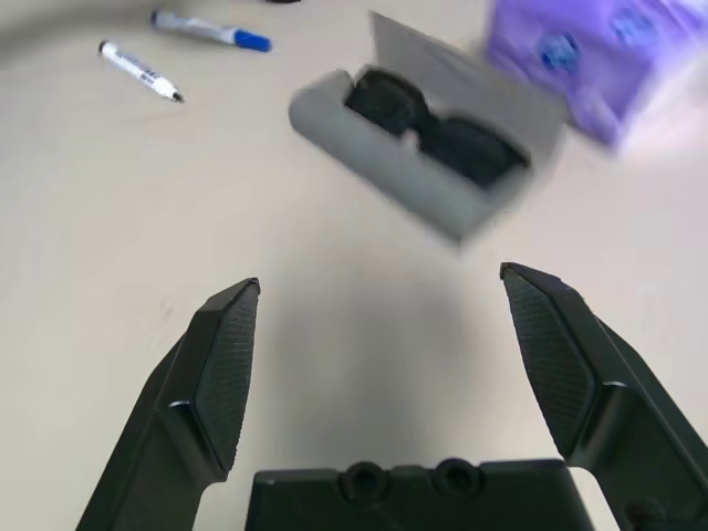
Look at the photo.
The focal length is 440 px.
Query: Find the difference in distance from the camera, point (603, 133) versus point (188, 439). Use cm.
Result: 19.5
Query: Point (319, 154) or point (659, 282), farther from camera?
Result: point (319, 154)
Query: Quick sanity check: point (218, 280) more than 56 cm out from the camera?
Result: no
